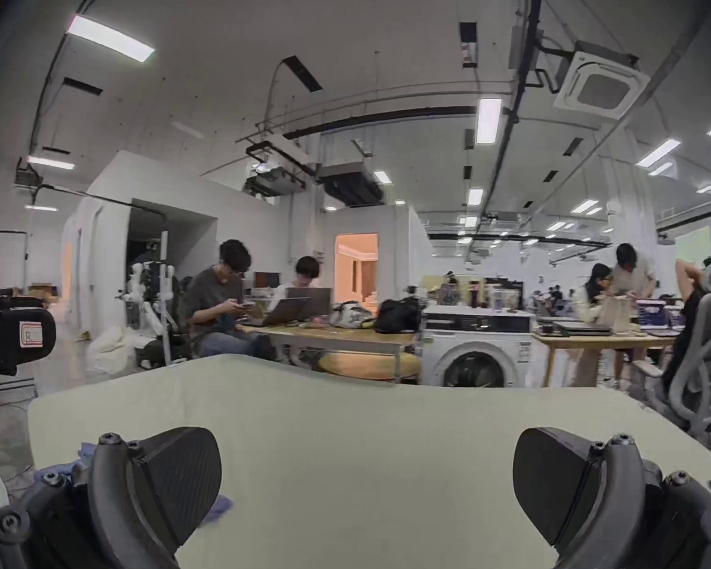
Q: In this picture, how far from the camera is the point at (396, 248)?
A: 6.39 m.
Q: The point at (400, 122) is less than 4 m from camera, true? (Y/N)
A: N.
Q: Give me the range from the camera to the point at (178, 381).
A: 0.84 m.
Q: How far does the point at (426, 167) lie from the point of view of this shot?
A: 7.80 m.
Q: Measured from the camera, is the point at (238, 118) farther than the point at (472, 338)? (Y/N)
A: Y.
Q: In this picture, how far from the camera is the point at (348, 525)?
A: 0.30 m.
Q: What distance is there between the point at (472, 338) and the point at (396, 248)?
A: 5.31 m.
